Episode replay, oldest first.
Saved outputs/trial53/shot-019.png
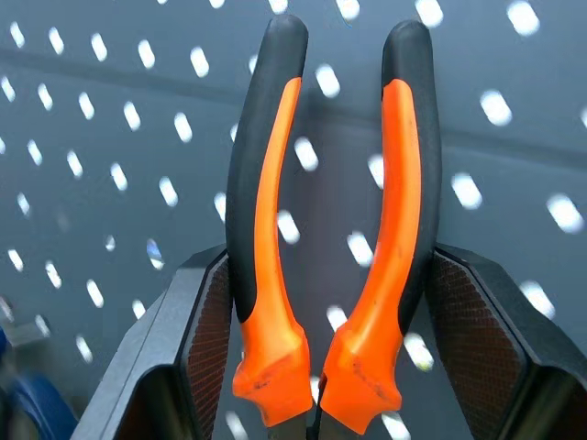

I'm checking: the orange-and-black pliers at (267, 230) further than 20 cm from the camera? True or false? False.
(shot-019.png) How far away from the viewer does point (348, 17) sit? Approximately 10.9 cm.
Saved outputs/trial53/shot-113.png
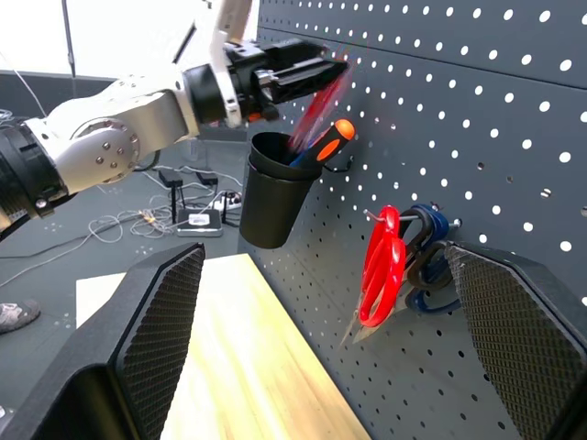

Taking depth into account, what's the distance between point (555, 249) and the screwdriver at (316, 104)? Approximately 22.6 cm.
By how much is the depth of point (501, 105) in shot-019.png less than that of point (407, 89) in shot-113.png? 19.8 cm.
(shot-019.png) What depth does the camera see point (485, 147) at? Approximately 9.8 cm.
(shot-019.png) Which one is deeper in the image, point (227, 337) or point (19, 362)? Point (19, 362).
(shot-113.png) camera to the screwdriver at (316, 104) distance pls Approximately 34.4 cm.
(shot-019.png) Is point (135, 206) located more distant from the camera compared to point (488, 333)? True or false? True.
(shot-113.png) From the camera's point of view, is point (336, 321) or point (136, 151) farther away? Point (336, 321).
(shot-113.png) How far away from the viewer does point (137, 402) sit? Approximately 6.3 cm.
